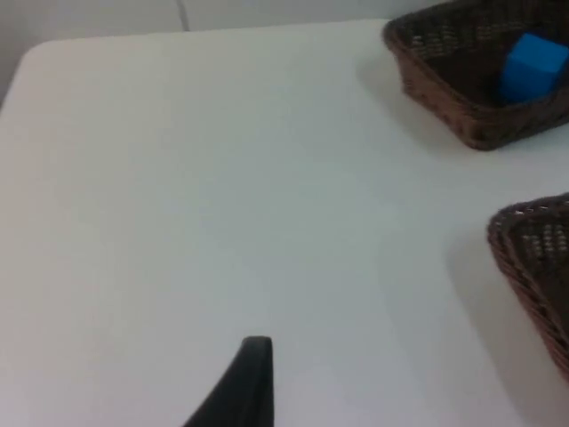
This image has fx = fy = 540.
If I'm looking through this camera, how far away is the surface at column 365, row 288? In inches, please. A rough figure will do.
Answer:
around 18 in
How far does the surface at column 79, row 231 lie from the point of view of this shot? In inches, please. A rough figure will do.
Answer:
around 20 in
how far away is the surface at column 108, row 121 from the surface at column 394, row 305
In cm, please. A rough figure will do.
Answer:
around 38 cm
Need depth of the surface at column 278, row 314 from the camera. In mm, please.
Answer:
around 452 mm
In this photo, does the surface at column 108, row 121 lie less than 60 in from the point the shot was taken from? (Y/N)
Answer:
Y
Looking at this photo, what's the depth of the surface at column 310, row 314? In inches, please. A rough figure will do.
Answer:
around 18 in
